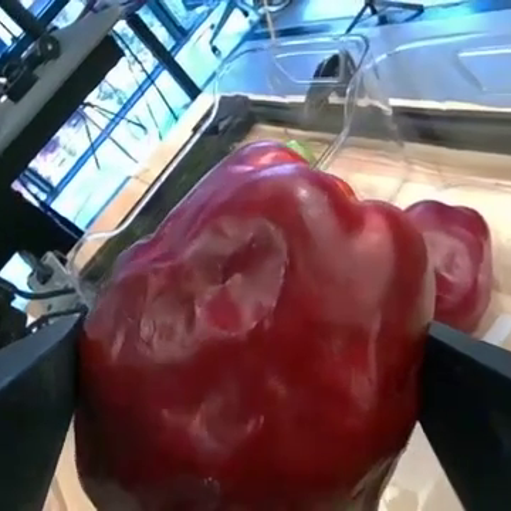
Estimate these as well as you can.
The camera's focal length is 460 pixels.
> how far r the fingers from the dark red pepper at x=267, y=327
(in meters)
0.029 m
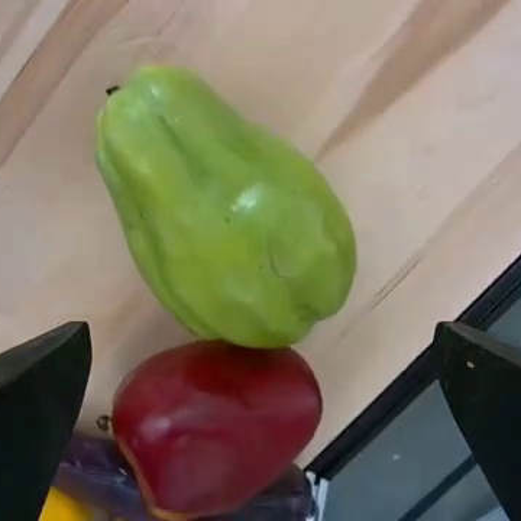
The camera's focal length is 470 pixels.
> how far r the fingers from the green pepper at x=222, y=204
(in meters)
0.049 m
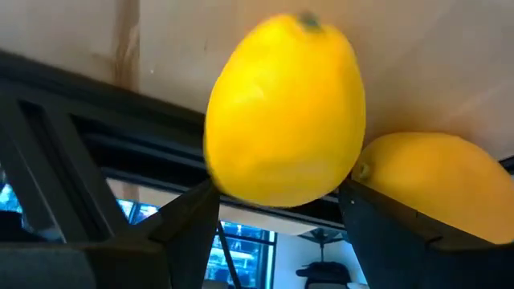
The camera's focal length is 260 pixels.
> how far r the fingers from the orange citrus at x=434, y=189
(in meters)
0.059 m
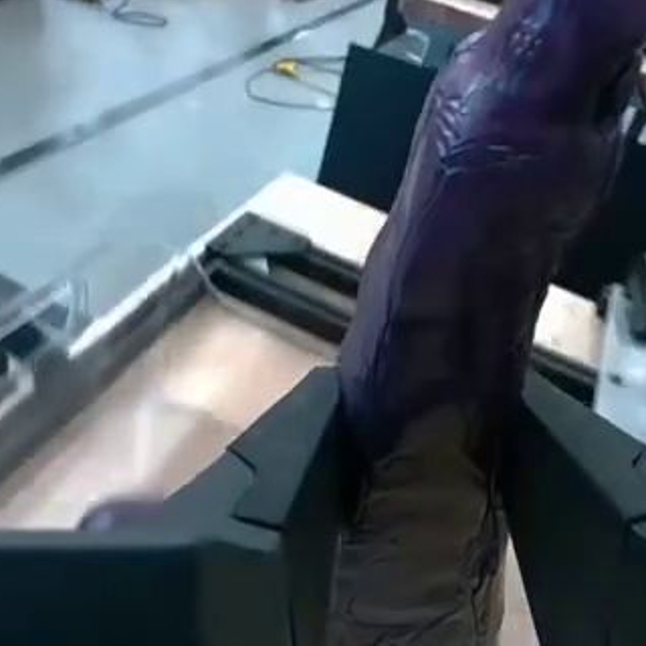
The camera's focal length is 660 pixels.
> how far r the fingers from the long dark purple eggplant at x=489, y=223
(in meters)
0.042 m
